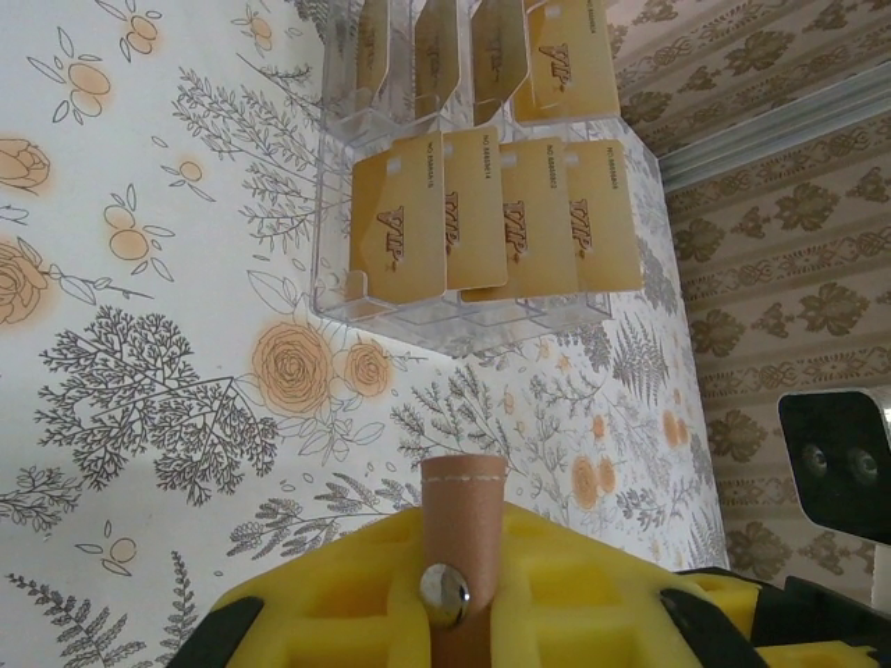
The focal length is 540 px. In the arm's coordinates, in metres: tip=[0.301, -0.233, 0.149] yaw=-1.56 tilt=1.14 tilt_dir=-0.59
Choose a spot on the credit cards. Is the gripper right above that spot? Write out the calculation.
Credit cards: pixel (487, 224)
Spot straight below the gripper: (135, 547)
Error right in the picture ≈ 0.099 m
Error up in the picture ≈ 0.141 m
Picture right, in the arm's axes = (cos(yaw), sin(yaw)) = (cos(-1.56), sin(-1.56)) = (0.011, -1.000)
Picture up, in the arm's axes = (-sin(yaw), cos(yaw)) = (1.000, 0.011)
Move = error right * picture right + error up * picture up = 0.099 * (0.011, -1.000) + 0.141 * (1.000, 0.011) = (0.142, -0.097) m
Goal = tip + move = (0.301, -0.233) + (0.142, -0.097) = (0.443, -0.330) m
Length of the move = sqrt(0.142^2 + (-0.097)^2) = 0.172 m
Lined up (within 0.02 m)? 0.172 >= 0.02, so no
